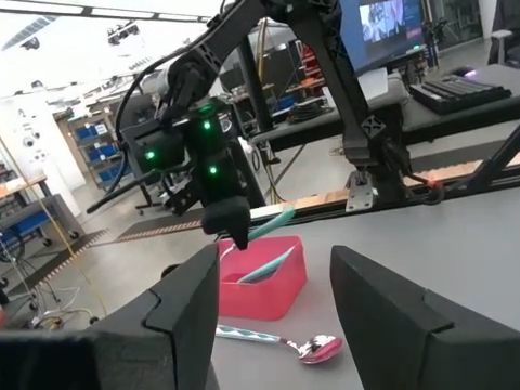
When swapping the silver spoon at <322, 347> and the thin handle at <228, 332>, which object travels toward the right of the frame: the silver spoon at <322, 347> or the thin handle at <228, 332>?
the thin handle
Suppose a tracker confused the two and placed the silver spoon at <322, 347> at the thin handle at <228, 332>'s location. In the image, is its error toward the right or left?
left
